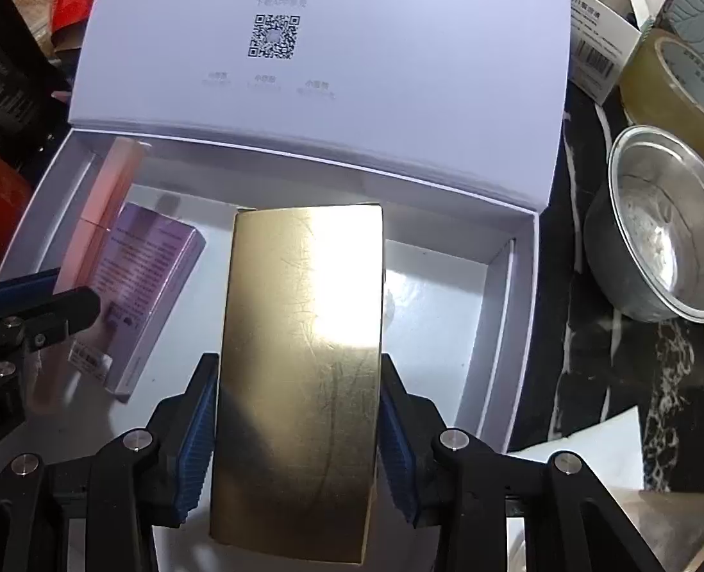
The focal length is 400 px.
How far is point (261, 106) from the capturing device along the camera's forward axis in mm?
133

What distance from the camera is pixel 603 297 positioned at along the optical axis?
0.581ft

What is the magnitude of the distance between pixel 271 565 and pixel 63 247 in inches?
7.51

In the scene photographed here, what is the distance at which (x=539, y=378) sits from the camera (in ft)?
0.55

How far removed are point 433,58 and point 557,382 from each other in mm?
149

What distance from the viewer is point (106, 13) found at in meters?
0.13

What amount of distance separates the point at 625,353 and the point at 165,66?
0.26m

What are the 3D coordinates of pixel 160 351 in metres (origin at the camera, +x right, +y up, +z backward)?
(-0.091, -0.033, -0.172)

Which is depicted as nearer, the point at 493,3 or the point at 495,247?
the point at 493,3

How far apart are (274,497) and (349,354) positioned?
41mm

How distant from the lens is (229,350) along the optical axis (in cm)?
9.8

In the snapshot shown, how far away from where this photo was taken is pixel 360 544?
8.4 cm

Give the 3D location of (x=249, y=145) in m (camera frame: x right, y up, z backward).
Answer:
(-0.038, 0.054, -0.140)

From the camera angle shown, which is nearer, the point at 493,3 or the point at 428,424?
the point at 428,424

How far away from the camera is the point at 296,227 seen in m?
0.10

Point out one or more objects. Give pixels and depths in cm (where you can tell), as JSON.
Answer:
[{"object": "lilac carton", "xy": [151, 283], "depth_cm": 16.6}, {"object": "tape roll", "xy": [690, 91]}, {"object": "steel bowl", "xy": [670, 231]}, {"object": "cluttered dark marbled counter", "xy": [599, 372], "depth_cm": 16.7}, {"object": "gold box", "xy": [304, 367], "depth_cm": 9.6}]

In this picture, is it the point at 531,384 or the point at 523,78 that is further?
the point at 531,384

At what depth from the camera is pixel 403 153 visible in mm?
130
